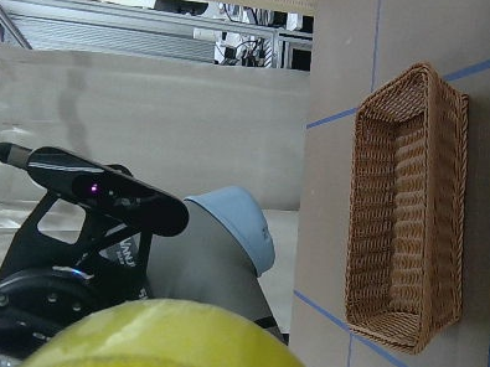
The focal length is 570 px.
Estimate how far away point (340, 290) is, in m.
1.091
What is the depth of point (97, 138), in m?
1.865
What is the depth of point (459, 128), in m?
0.685
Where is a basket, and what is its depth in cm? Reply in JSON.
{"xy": [409, 145], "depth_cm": 82.4}
